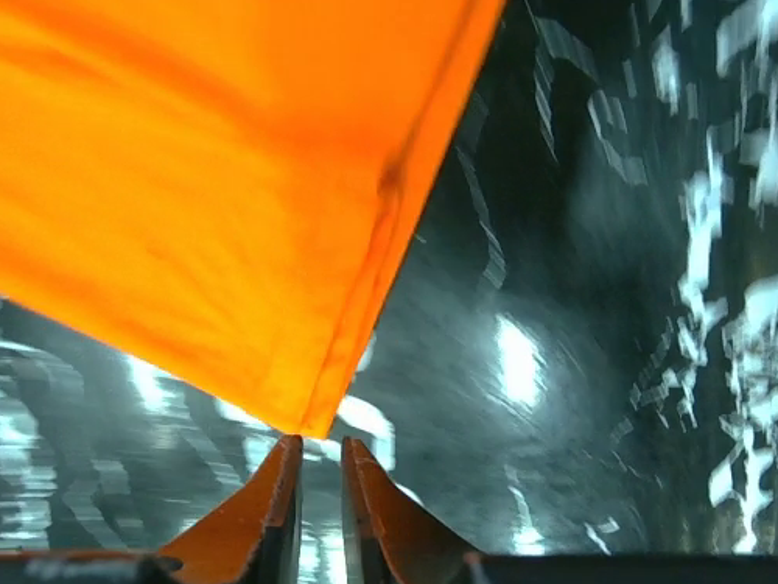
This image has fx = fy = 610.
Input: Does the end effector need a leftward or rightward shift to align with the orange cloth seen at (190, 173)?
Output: Left.
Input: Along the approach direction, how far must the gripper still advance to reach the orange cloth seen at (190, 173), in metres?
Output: 0.106 m.
